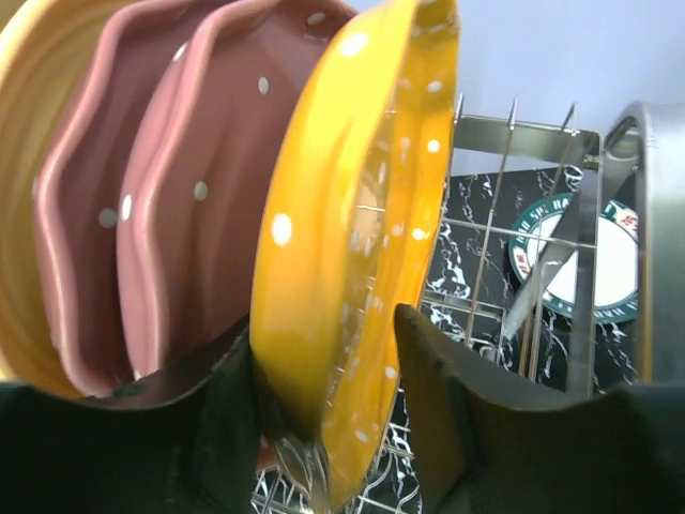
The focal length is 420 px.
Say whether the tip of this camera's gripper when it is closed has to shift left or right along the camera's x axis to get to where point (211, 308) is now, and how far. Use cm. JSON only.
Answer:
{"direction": "left", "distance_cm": 3.5}

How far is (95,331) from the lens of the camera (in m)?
0.119

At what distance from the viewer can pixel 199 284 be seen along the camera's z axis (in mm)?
110

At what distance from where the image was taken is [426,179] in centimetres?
23.0

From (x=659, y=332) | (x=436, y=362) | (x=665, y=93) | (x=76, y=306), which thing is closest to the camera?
(x=436, y=362)

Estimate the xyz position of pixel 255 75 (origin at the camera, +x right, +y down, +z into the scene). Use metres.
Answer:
(-0.027, -0.056, 0.124)

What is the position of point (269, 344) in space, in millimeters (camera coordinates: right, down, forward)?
(-18, 20, 100)

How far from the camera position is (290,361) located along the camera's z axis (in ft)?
0.330

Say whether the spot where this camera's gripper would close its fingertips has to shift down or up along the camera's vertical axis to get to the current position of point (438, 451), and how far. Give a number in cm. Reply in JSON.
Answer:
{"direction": "down", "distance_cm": 2.1}

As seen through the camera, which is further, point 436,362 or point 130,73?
point 130,73

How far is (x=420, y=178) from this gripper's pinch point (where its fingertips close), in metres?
0.112

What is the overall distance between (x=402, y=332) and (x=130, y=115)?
0.335ft

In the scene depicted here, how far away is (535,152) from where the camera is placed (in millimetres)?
255

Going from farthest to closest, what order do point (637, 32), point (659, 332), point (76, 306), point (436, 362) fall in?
point (637, 32) → point (659, 332) → point (76, 306) → point (436, 362)

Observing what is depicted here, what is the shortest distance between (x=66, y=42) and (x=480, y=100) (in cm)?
52.9

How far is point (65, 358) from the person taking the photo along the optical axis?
0.113 m

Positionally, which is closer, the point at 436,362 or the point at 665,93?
the point at 436,362

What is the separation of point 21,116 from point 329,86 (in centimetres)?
7.7

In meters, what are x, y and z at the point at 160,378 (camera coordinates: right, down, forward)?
(-0.035, 0.023, 0.080)

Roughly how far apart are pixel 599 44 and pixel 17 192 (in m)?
0.577

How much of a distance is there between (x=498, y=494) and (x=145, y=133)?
10.6 centimetres

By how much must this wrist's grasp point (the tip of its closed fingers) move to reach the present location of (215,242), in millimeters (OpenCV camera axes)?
(-33, -24, -34)

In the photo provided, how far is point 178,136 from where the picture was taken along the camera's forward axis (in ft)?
0.310

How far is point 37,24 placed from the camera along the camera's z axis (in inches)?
4.03

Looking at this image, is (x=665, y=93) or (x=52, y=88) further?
(x=665, y=93)

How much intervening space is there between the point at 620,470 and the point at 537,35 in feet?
1.785

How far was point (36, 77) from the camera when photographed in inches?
4.13
